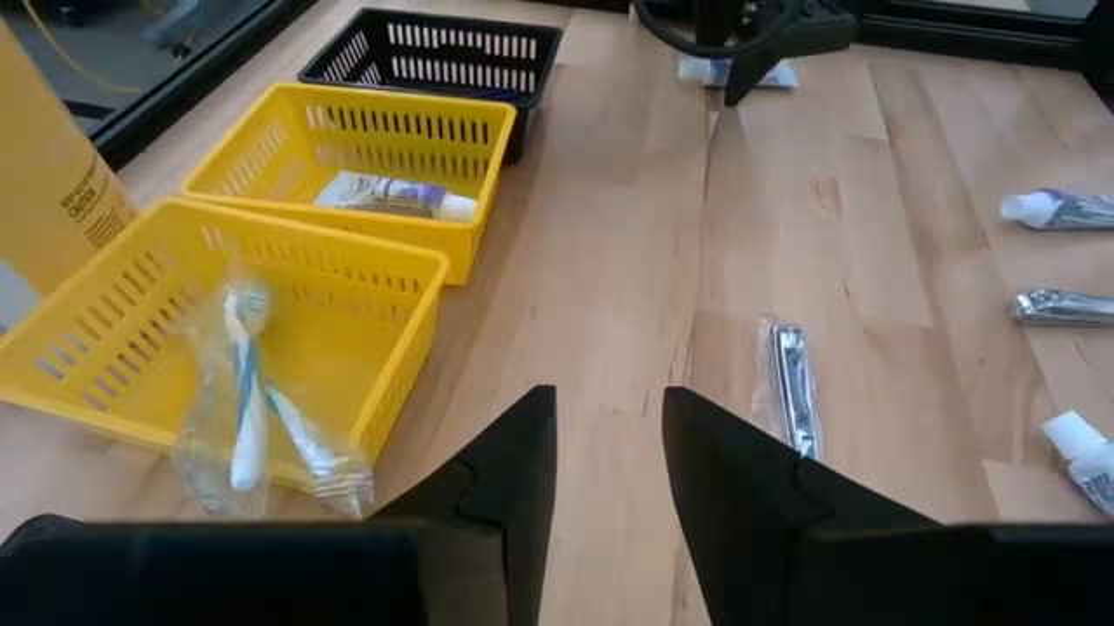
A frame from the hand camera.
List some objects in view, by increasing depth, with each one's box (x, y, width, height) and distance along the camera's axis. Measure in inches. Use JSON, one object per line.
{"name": "wrapped toothbrush", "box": [172, 275, 200, 243], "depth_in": 7.6}
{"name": "wrapped toothbrush", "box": [750, 315, 72, 146], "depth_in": 11.0}
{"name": "yellow plastic basket", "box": [0, 200, 449, 261], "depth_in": 11.5}
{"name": "yellow container", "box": [183, 83, 332, 202], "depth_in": 13.6}
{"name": "toothpaste tube", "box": [315, 170, 160, 53], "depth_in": 13.7}
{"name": "toothpaste tube", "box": [1001, 188, 113, 42], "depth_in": 14.1}
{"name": "black plastic basket", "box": [299, 9, 263, 154], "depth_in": 17.0}

